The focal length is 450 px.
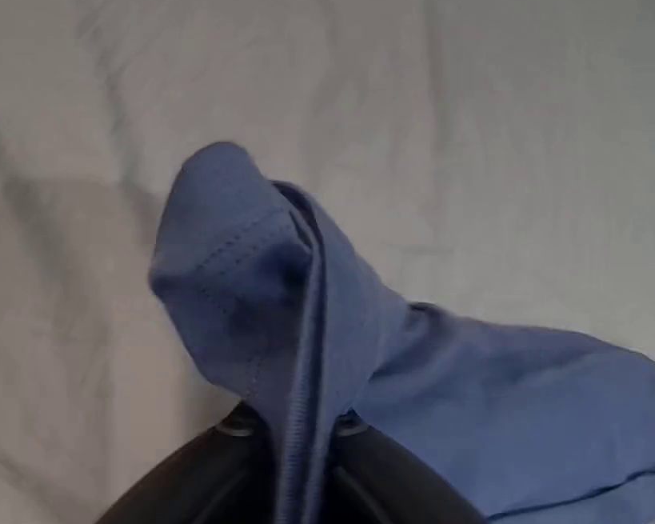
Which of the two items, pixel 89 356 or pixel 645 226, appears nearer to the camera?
pixel 89 356

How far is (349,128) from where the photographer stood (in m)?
0.263

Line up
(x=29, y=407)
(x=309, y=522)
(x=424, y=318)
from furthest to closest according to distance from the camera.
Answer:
(x=424, y=318)
(x=29, y=407)
(x=309, y=522)

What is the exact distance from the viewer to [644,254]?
15.38 inches

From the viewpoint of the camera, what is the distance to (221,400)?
0.211m

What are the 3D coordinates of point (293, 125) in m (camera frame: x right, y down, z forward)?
(-0.019, -0.077, 0.247)

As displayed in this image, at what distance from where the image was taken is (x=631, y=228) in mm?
388

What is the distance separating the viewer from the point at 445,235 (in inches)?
10.88

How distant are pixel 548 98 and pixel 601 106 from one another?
10.9 centimetres

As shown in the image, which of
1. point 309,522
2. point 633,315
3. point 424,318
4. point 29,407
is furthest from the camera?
point 633,315

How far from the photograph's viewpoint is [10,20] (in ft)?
0.596

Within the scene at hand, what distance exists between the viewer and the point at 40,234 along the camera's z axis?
18.3 centimetres

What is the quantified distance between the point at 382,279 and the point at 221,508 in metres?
0.187

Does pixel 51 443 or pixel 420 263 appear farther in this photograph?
pixel 420 263

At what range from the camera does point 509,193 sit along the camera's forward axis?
1.024 feet

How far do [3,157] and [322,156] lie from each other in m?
0.170

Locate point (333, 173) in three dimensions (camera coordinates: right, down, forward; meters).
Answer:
(0.004, -0.050, 0.252)

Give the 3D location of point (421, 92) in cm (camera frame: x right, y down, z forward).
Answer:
(6.7, -11.6, 29.6)

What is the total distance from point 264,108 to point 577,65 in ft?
1.252

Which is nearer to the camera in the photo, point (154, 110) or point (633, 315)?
point (154, 110)

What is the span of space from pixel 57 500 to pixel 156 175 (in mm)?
166

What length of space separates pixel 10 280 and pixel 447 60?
0.324 meters

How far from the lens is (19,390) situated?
17.3cm
